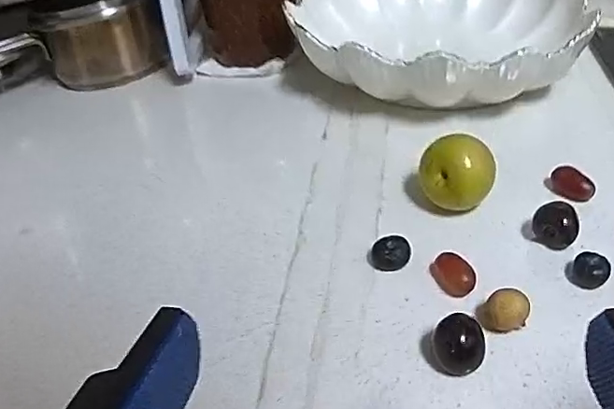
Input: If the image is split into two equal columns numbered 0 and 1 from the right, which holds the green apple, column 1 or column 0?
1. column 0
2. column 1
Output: 1. column 0
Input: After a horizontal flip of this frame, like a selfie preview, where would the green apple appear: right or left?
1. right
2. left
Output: 2. left
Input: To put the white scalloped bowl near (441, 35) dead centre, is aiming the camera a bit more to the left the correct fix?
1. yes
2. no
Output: 2. no
